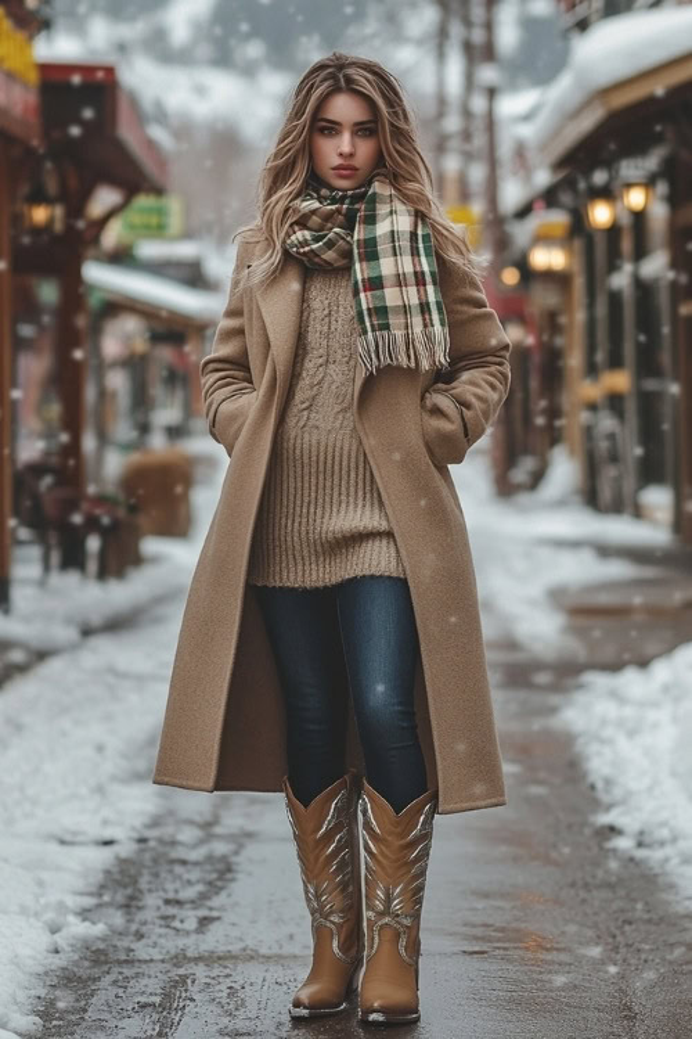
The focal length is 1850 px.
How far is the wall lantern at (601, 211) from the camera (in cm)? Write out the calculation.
Edge pixels: (601, 197), (601, 230)
Real span: about 34.8 cm
Span in pixels = 230 - 197 = 33 px
Distance from the camera = focal length * real span / span in pixels = 1850 * 34.8 / 33 = 1950.9 cm
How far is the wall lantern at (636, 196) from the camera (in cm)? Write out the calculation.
Edge pixels: (635, 183), (635, 213)
Real span: about 29.1 cm
Span in pixels = 213 - 183 = 30 px
Distance from the camera = focal length * real span / span in pixels = 1850 * 29.1 / 30 = 1794.5 cm
